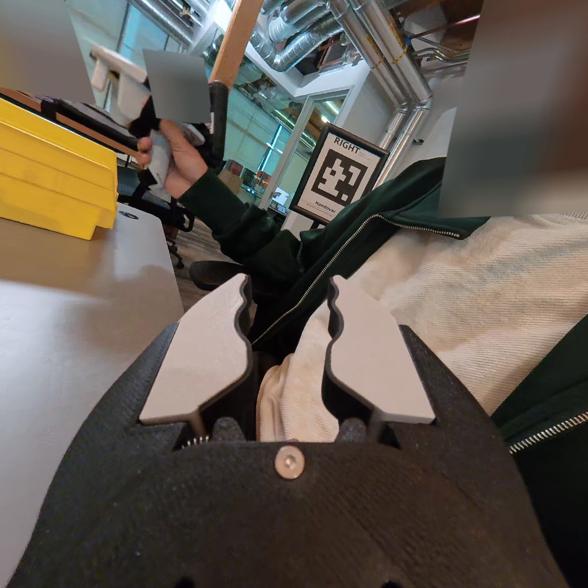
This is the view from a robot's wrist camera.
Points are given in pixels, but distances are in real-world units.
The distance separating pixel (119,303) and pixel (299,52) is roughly 406 cm.
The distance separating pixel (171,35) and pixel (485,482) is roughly 727 cm.
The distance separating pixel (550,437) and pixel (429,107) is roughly 335 cm.
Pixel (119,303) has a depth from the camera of 25 cm.
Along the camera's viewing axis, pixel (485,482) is 5 cm out.
